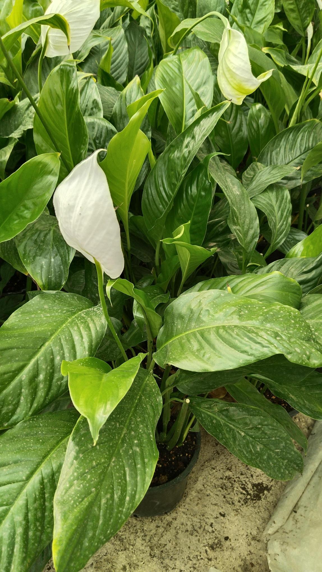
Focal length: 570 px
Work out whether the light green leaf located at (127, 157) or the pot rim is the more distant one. The pot rim
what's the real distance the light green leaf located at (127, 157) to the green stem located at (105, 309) 166 millimeters
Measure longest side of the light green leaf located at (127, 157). 152 millimeters
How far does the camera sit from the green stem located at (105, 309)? 576 millimeters
